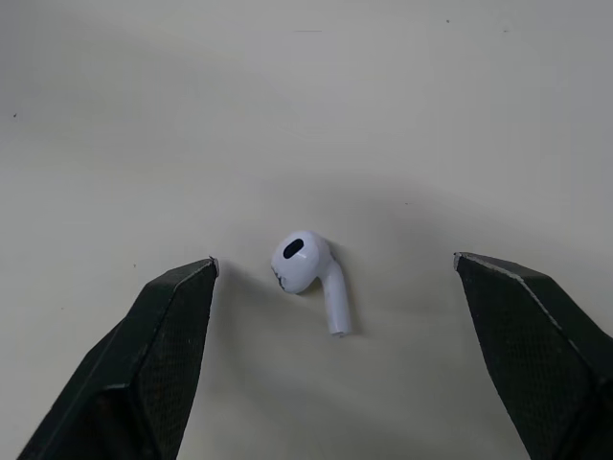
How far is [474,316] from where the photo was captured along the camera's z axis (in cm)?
9.1

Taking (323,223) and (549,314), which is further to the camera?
(323,223)

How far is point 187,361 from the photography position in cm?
7.7

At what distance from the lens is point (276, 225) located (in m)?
0.109

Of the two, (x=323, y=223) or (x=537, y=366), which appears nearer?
(x=537, y=366)

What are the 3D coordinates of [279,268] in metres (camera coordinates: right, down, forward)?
(-0.008, 0.010, 0.099)

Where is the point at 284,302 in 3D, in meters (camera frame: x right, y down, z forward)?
(-0.007, 0.020, 0.103)

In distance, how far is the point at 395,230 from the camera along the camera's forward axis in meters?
0.109

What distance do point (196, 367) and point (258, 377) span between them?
2.0 cm

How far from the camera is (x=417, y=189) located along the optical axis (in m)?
0.112

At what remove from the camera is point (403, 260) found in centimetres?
10.6

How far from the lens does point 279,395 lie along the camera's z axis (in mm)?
96

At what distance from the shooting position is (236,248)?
107 millimetres

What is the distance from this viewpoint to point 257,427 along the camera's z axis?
0.092 metres

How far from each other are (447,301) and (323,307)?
0.035 metres

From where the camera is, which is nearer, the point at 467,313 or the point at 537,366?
the point at 537,366

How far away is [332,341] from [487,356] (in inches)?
1.49

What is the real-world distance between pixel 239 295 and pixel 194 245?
2.0 cm

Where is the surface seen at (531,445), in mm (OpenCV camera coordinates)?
(42, 41, 70)

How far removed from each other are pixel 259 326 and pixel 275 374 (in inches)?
0.52

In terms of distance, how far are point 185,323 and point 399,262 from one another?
0.197 feet
